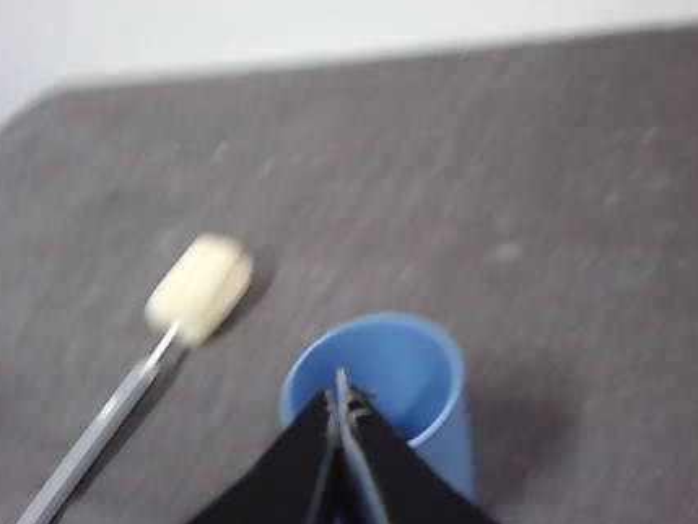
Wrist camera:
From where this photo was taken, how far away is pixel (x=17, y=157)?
91.6 centimeters or so.
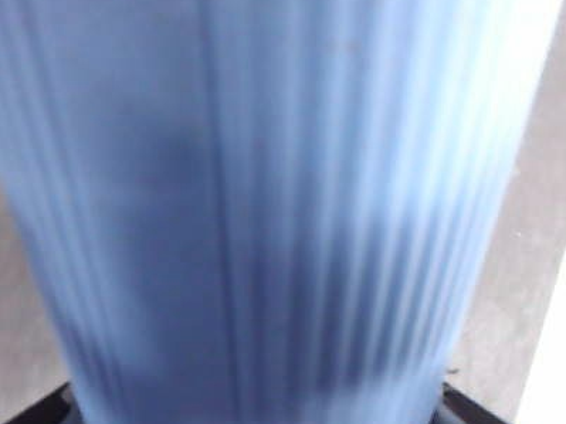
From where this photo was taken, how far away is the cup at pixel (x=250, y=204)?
6.1 centimeters or so.
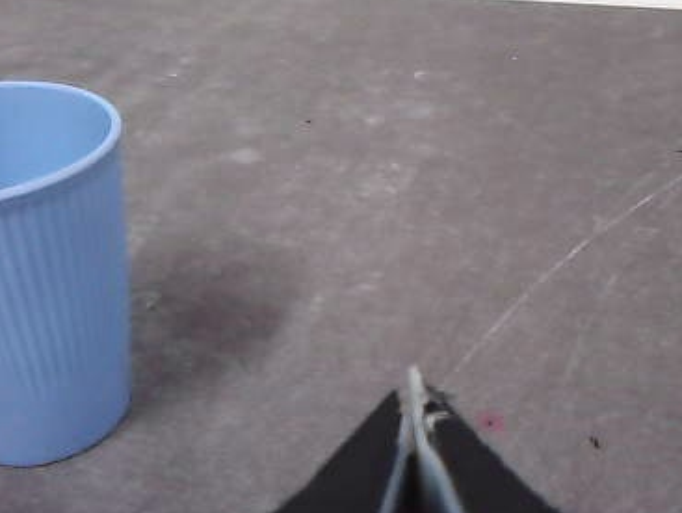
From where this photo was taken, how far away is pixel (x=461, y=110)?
52.0 centimeters or so.
